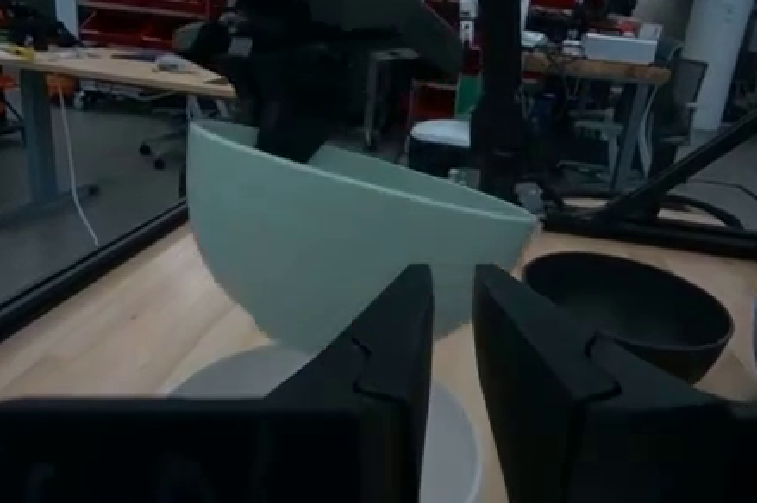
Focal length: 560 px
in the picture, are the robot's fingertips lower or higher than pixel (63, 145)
lower
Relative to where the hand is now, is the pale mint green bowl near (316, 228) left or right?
left
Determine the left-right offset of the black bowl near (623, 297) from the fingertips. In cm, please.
17.5 cm right
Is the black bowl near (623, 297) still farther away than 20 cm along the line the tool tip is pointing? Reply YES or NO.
YES
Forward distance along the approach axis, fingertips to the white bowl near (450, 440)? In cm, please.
18.9 cm
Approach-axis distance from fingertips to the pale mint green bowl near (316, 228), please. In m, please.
0.060 m
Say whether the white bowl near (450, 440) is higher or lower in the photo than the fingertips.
lower
